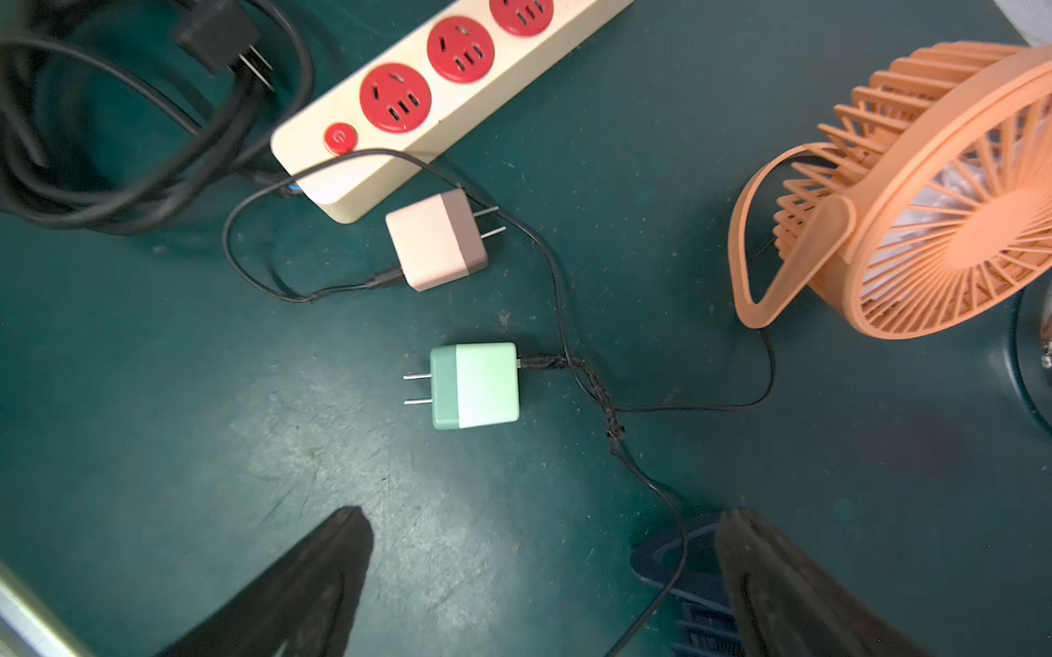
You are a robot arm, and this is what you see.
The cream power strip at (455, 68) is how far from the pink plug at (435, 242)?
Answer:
9.6 centimetres.
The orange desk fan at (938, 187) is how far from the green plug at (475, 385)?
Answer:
21.8 centimetres.
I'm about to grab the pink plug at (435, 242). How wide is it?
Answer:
4.4 centimetres.
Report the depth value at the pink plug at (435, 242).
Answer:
19.7 centimetres.
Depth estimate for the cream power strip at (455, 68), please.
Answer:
20.9 centimetres.
